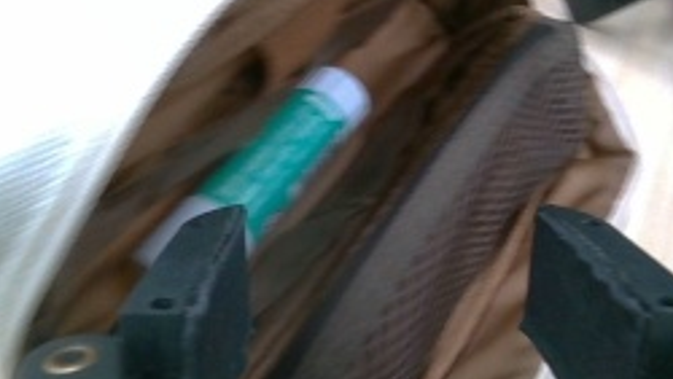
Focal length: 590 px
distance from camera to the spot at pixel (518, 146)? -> 18.7 centimeters
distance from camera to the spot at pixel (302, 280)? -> 18.3 centimeters
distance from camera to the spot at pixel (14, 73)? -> 22.9 centimeters
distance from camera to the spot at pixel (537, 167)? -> 19.7 centimeters
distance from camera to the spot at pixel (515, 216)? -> 19.6 centimeters
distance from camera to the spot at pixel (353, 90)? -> 20.7 centimeters
